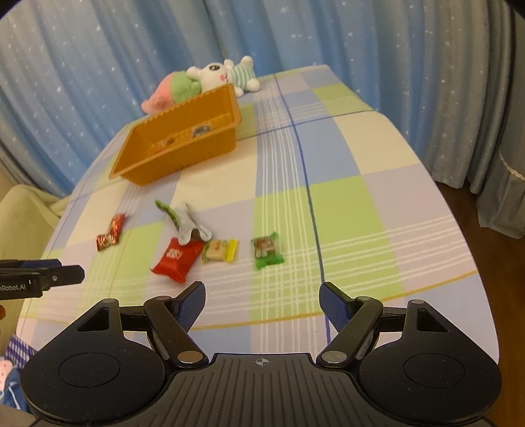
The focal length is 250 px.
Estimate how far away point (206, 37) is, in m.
0.614
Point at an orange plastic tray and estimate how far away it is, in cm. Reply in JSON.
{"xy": [206, 140], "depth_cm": 38.8}
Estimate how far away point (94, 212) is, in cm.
46.1
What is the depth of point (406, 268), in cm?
21.3
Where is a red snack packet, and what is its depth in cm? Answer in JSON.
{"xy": [177, 260], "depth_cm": 27.2}
